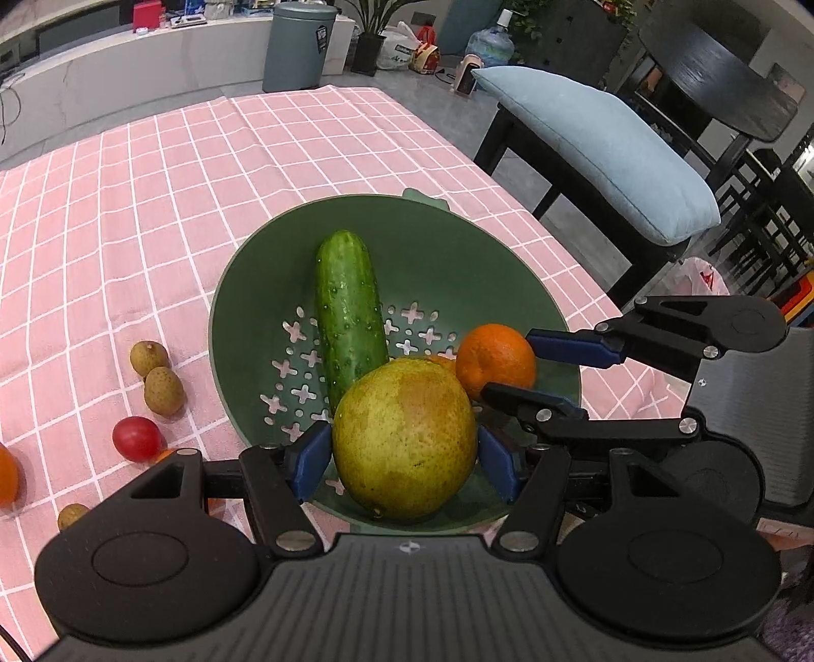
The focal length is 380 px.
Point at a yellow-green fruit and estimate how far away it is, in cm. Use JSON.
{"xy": [405, 446], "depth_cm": 13.1}
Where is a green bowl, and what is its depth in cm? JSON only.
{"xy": [447, 279], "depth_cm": 26.0}
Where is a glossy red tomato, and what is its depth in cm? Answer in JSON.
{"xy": [137, 437], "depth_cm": 15.7}
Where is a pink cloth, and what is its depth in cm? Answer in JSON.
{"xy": [122, 228], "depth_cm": 24.4}
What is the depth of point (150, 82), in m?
0.94
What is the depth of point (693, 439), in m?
0.10
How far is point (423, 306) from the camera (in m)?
0.28
